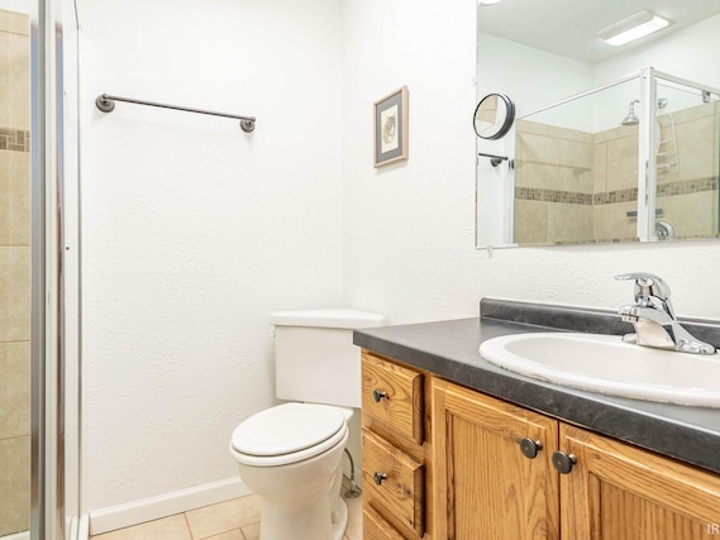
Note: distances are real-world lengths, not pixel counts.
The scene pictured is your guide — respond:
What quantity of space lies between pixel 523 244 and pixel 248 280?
1202 mm

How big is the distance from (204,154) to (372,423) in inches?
54.0

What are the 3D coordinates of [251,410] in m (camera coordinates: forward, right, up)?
(1.87, -0.51, -0.66)

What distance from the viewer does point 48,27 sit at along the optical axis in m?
0.84

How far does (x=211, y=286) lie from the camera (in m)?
1.78

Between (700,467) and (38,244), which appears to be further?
(38,244)

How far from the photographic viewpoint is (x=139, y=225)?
1634mm

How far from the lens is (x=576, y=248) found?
105 centimetres

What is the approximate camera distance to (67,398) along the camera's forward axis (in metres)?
1.15

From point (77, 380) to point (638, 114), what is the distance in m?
1.87

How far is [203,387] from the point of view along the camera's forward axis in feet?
5.78

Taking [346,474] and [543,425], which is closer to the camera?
[543,425]

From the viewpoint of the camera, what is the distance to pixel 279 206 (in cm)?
193

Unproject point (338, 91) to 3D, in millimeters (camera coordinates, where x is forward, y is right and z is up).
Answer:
(2089, -114, 923)

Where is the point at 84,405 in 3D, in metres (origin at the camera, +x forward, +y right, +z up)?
(1.53, -1.07, -0.53)

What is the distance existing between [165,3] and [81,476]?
195cm

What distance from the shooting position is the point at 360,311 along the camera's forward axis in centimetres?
188

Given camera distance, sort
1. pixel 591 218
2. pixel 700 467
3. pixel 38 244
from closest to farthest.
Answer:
pixel 700 467
pixel 38 244
pixel 591 218

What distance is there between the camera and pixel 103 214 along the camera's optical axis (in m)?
1.56

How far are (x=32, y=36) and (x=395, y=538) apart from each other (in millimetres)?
1308

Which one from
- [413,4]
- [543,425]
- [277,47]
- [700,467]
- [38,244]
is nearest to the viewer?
[700,467]

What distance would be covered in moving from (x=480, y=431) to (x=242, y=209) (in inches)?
58.3

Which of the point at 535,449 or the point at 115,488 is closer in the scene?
the point at 535,449
